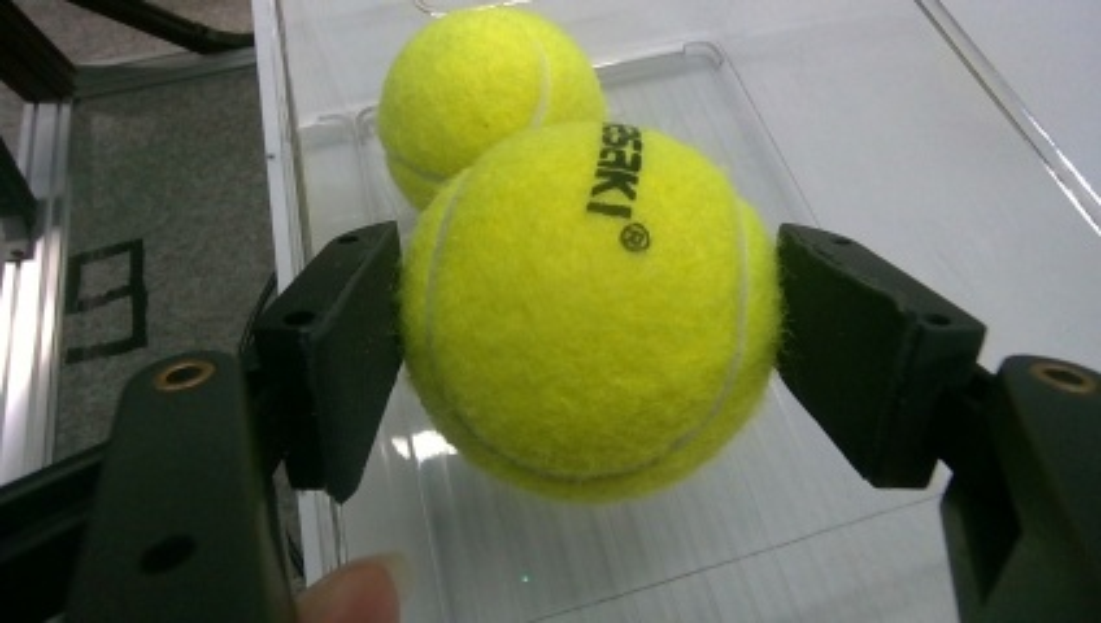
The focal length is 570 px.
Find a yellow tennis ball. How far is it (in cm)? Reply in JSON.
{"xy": [590, 289], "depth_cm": 8.5}
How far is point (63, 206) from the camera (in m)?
0.996
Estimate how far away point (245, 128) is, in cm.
108.7
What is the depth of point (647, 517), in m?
0.156
